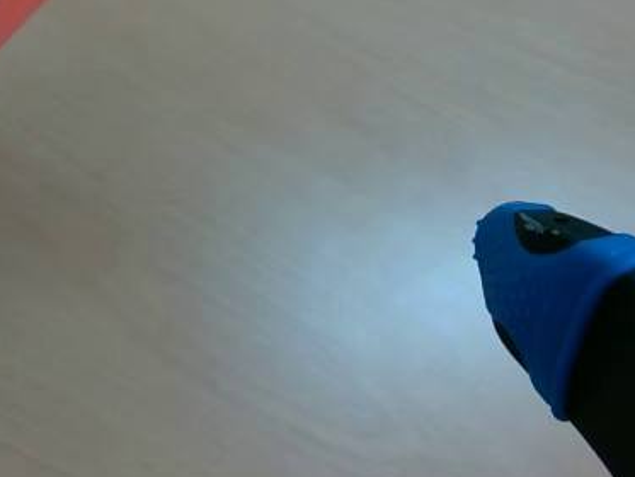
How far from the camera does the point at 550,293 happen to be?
0.313ft

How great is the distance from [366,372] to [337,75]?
0.484 feet

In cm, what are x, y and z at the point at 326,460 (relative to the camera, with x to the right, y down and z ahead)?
(0.3, 8.9, 27.1)

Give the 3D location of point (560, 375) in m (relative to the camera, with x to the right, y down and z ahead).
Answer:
(0.034, 0.019, 0.097)

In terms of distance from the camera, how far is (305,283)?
0.29 metres

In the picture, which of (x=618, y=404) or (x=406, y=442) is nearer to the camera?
(x=618, y=404)

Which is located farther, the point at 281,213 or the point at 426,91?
the point at 426,91

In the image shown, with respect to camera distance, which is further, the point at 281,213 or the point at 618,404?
the point at 281,213

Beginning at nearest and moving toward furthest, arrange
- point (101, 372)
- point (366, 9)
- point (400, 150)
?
point (101, 372), point (400, 150), point (366, 9)

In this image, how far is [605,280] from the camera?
3.41 inches

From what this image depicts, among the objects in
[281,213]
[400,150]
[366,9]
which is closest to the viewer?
[281,213]

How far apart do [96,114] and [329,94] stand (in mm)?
114

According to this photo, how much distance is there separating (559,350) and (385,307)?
0.20m

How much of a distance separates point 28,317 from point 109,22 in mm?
152

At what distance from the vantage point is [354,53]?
0.34 m

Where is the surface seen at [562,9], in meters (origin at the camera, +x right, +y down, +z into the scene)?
(0.137, -0.129, 0.378)

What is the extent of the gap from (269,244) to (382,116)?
0.293ft

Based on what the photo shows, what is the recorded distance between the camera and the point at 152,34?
0.33 m

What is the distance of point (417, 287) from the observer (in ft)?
1.00

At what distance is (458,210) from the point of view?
32.1 centimetres

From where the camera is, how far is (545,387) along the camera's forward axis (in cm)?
10.1

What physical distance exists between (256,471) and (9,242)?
14.1cm

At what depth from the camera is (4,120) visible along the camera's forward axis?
0.970ft
